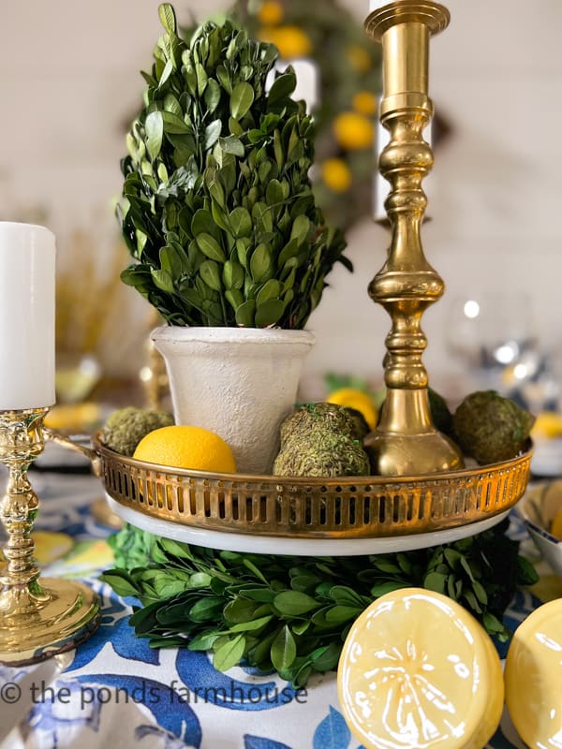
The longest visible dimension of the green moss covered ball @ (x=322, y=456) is 2.5 in.
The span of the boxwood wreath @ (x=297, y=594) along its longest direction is 11.5 in.
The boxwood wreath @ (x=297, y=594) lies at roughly 20.3 in from the camera.
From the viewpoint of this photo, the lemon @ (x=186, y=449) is 21.5 in away.
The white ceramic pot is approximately 4.7 in in width.
